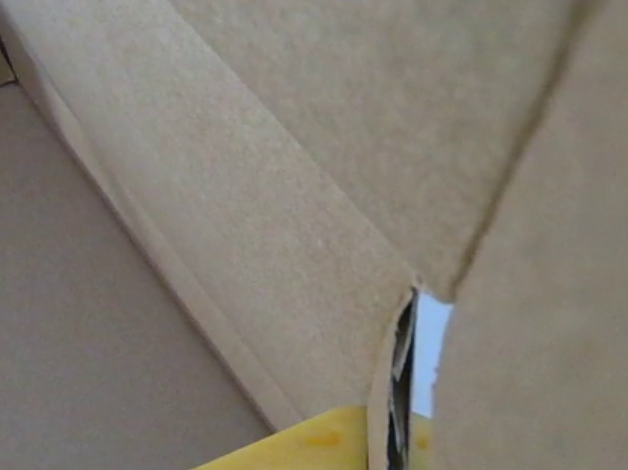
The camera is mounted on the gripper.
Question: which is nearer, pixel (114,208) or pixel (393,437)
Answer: pixel (393,437)

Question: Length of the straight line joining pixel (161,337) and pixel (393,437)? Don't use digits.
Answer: twenty-two centimetres

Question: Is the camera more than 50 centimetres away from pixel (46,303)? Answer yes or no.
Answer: no

